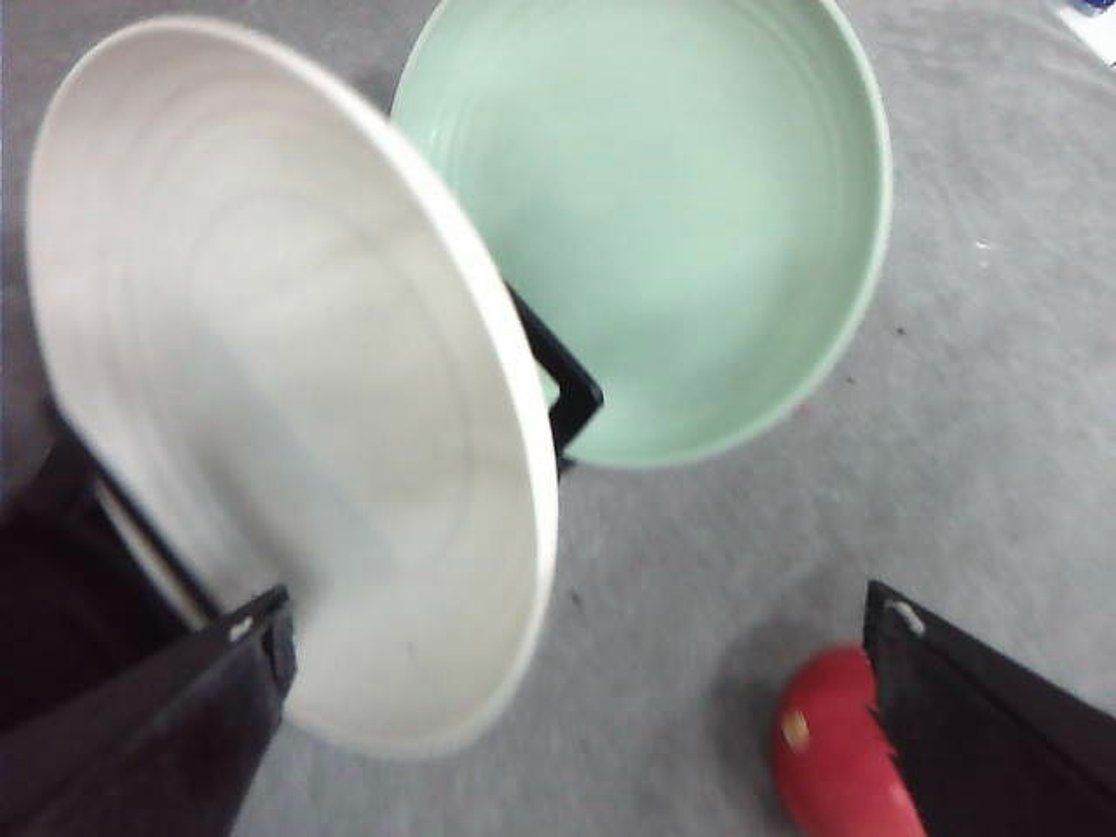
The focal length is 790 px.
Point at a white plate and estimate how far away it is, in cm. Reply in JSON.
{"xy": [281, 332], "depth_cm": 24.3}
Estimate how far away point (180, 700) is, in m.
0.090
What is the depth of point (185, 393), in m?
0.270
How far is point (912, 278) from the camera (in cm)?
47.9
